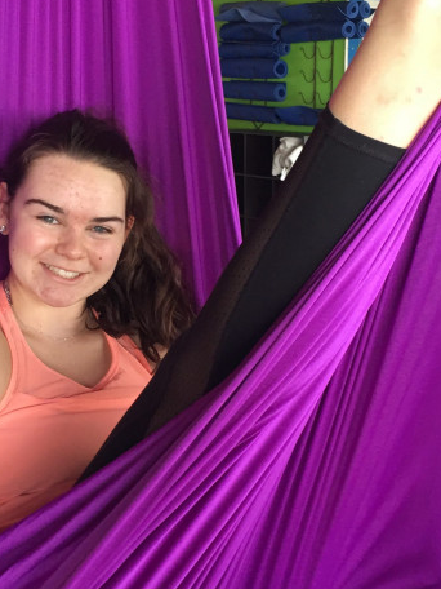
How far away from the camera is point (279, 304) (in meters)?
1.01

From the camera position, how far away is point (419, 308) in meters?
1.15

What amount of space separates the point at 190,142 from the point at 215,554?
0.68 m

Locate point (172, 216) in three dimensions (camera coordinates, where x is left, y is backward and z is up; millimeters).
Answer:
(73, -1524, 118)

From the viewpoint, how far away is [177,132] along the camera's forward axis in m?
1.50

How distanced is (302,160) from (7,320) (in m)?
0.46

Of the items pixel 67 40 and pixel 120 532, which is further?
pixel 67 40

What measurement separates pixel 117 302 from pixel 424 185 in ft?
1.86

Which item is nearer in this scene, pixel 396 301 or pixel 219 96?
pixel 396 301

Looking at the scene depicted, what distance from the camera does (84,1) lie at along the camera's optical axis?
1432 millimetres

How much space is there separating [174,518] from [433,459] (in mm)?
396

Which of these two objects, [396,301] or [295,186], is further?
[396,301]

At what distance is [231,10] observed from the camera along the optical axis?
5.38 metres

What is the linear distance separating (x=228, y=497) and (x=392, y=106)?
0.41 metres

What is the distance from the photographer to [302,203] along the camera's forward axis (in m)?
0.97

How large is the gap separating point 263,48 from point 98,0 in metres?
3.85

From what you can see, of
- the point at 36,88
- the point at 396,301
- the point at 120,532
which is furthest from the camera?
the point at 36,88

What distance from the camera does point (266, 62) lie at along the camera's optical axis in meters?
5.20

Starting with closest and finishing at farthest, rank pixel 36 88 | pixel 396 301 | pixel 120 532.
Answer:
pixel 120 532
pixel 396 301
pixel 36 88

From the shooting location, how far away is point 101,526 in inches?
38.8

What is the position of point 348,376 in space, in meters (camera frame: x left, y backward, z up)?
(-0.15, -1.18, -0.09)

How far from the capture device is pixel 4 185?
1321 millimetres

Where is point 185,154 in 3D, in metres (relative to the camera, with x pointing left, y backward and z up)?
(0.05, -1.50, 0.21)
